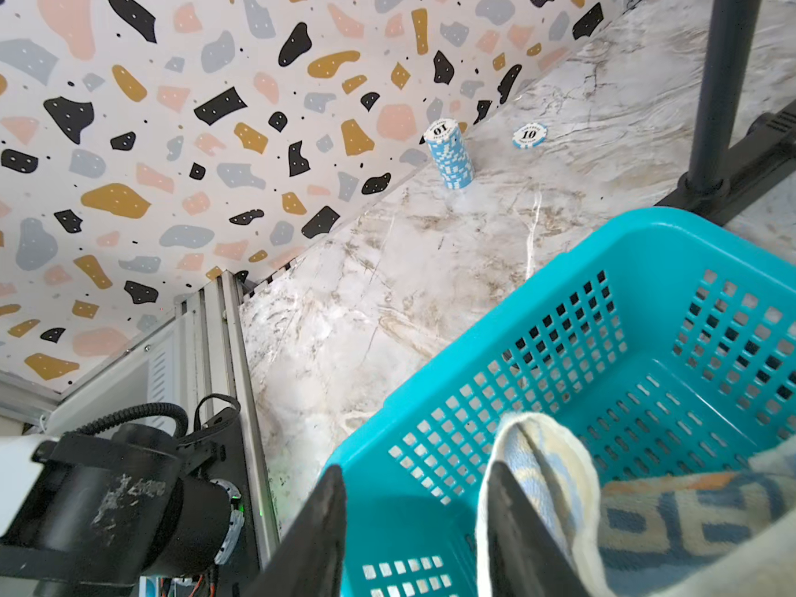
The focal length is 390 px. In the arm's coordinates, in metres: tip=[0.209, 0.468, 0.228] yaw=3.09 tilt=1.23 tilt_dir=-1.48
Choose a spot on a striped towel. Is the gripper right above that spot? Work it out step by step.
Striped towel: at (709, 524)
Where the gripper would land: (545, 581)
Error right in the image ≈ 0.087 m
Error up in the image ≈ 0.014 m
Image right, in the arm's axes = (cos(yaw), sin(yaw)) = (cos(3.09), sin(3.09)) = (-0.999, 0.052)
Image up, in the arm's axes = (-sin(yaw), cos(yaw)) = (-0.052, -0.999)
Move = error right * image right + error up * image up = 0.087 * (-0.999, 0.052) + 0.014 * (-0.052, -0.999) = (-0.088, -0.009) m
Target = tip + move = (0.209, 0.468) + (-0.088, -0.009) = (0.121, 0.459) m
Length of the move = sqrt((-0.088)^2 + (-0.009)^2) = 0.088 m
Lined up (within 0.02 m)? 0.088 >= 0.02, so no
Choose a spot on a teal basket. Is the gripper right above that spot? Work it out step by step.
Teal basket: at (650, 253)
Where the gripper would land: (545, 581)
Error right in the image ≈ 0.104 m
Error up in the image ≈ 0.136 m
Image right, in the arm's axes = (cos(yaw), sin(yaw)) = (cos(3.09), sin(3.09)) = (-0.999, 0.052)
Image up, in the arm's axes = (-sin(yaw), cos(yaw)) = (-0.052, -0.999)
Move = error right * image right + error up * image up = 0.104 * (-0.999, 0.052) + 0.136 * (-0.052, -0.999) = (-0.111, -0.130) m
Target = tip + move = (0.209, 0.468) + (-0.111, -0.130) = (0.098, 0.338) m
Length of the move = sqrt((-0.111)^2 + (-0.130)^2) = 0.171 m
Lined up (within 0.02 m)? 0.171 >= 0.02, so no
